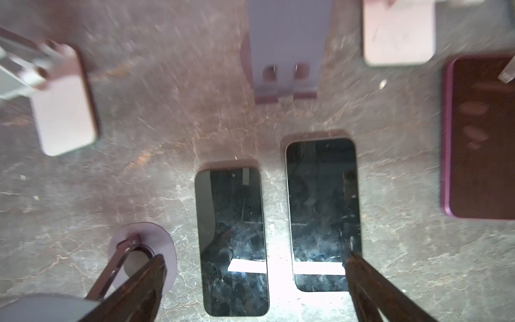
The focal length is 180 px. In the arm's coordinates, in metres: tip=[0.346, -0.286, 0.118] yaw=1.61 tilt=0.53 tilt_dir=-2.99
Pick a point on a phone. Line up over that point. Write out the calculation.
Phone: pixel (320, 161)
Spot straight below the gripper: (261, 214)
Error right in the picture ~ 0.060 m
Error up in the picture ~ 0.053 m
Picture right, in the arm's axes = (cos(yaw), sin(yaw)) = (cos(1.61), sin(1.61)) = (-0.039, 0.999)
Picture up, in the arm's axes = (-sin(yaw), cos(yaw)) = (-0.999, -0.039)
Move = error right * picture right + error up * picture up = 0.060 * (-0.039, 0.999) + 0.053 * (-0.999, -0.039) = (-0.055, 0.058) m
New position = tip + move = (0.346, -0.286) + (-0.055, 0.058) = (0.291, -0.228) m
Distance to move = sqrt((-0.055)**2 + 0.058**2) = 0.080 m
Lined up before the move (within 0.02 m)? 0.080 >= 0.02, so no
